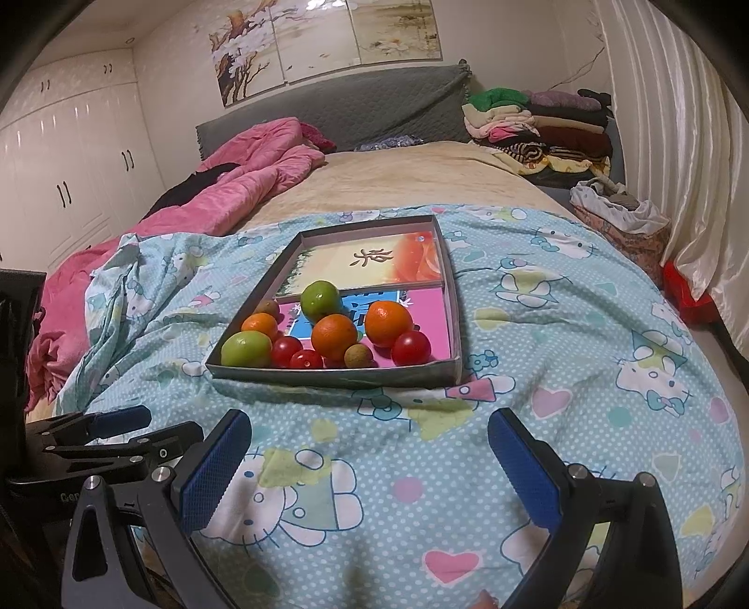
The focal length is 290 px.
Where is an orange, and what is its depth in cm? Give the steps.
Position in the image: (386, 320)
Edges: (367, 337), (403, 306)
Size in pixels = √((403 − 367)² + (337 − 306)²) = 48 px
True size ≈ 3.9 cm
Distance = focal length × true size / size in pixels = 290 × 3.9 / 48 = 23.6 cm
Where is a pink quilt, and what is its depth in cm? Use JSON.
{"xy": [271, 155], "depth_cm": 128.4}
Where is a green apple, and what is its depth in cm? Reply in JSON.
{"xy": [245, 350], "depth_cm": 23.5}
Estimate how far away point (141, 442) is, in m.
0.103
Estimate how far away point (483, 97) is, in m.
1.197
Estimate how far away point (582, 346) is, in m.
0.219
